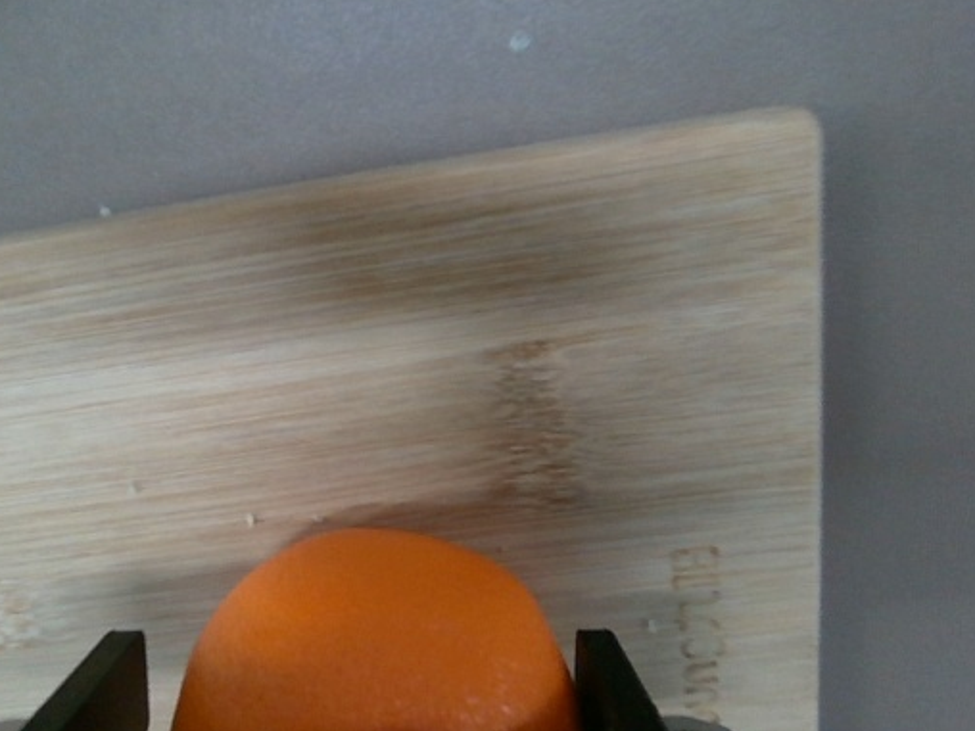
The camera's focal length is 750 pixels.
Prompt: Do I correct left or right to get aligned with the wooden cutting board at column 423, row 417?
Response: right

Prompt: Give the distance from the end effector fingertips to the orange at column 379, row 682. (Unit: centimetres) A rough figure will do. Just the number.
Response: 5

